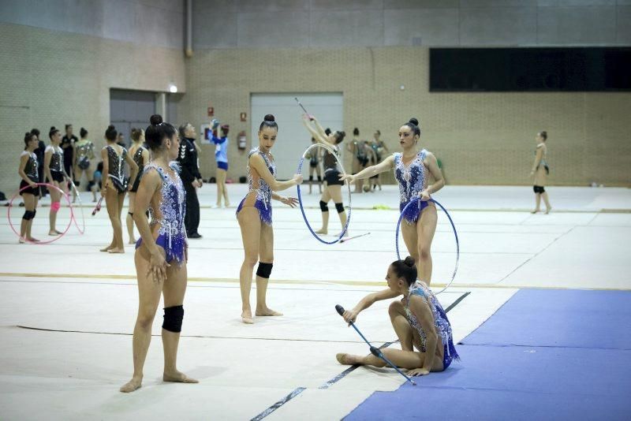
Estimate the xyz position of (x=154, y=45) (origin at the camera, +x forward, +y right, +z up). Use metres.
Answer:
(34.75, -6.23, 6.38)

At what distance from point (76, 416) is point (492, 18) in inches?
1233

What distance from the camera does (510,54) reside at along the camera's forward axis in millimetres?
34750

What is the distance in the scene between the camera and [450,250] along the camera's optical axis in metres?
15.7

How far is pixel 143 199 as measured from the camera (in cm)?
665

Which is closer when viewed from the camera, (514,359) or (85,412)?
(85,412)

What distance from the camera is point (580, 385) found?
22.2 ft

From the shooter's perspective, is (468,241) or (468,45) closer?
(468,241)

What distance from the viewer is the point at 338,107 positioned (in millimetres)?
36625

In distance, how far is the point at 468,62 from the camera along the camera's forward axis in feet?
115

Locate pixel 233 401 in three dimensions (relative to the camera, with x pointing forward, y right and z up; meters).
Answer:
(6.39, -0.58, -1.36)

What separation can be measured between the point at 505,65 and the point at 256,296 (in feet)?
88.2

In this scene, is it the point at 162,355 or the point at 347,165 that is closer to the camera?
the point at 162,355

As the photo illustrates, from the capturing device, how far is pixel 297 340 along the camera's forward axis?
856 cm

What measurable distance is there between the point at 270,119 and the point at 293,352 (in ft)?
9.99

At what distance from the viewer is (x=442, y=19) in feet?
115

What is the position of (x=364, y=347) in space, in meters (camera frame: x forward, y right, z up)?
(8.20, 0.45, -1.25)

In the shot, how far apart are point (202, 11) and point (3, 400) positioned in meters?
32.2

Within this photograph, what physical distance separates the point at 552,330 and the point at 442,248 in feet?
23.2

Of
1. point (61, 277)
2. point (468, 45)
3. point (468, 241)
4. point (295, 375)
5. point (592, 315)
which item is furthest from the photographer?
point (468, 45)

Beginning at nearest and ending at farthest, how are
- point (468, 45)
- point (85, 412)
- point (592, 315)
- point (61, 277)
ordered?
1. point (85, 412)
2. point (592, 315)
3. point (61, 277)
4. point (468, 45)

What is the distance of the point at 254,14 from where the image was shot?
36.6 meters

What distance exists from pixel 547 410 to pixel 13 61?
83.1 ft
